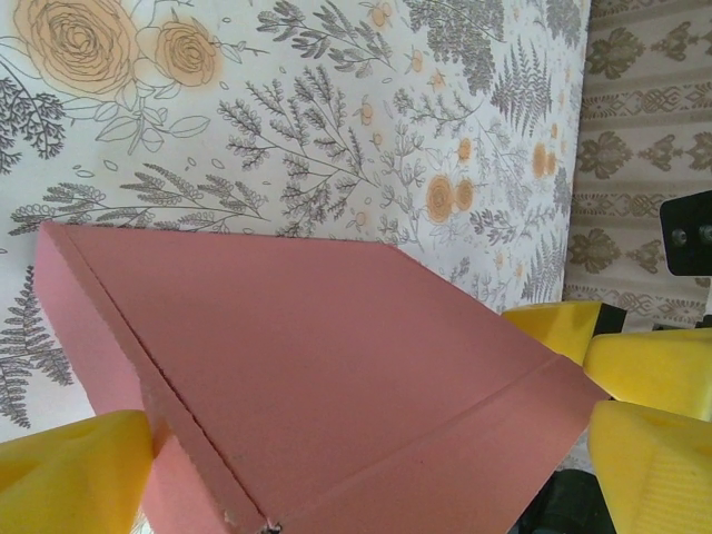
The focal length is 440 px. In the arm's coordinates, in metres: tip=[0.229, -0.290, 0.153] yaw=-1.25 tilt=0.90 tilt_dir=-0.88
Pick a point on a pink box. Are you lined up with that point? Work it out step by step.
Pink box: pixel (325, 388)
Spot straight below the gripper: (307, 400)
Error right in the picture ≈ 0.011 m
Error up in the picture ≈ -0.003 m
Picture right, in the arm's axes = (cos(yaw), sin(yaw)) = (cos(-1.25), sin(-1.25)) = (0.315, -0.949)
Picture up, in the arm's axes = (-sin(yaw), cos(yaw)) = (0.949, 0.315)
Move = error right × picture right + error up × picture up = 0.011 × (0.315, -0.949) + (-0.003) × (0.949, 0.315) = (0.001, -0.011) m
Target = tip + move = (0.229, -0.290) + (0.001, -0.011) = (0.230, -0.301) m
Length of the move = √(0.001² + (-0.011)²) = 0.011 m
Lined up (within 0.02 m)? 0.011 < 0.02, so yes
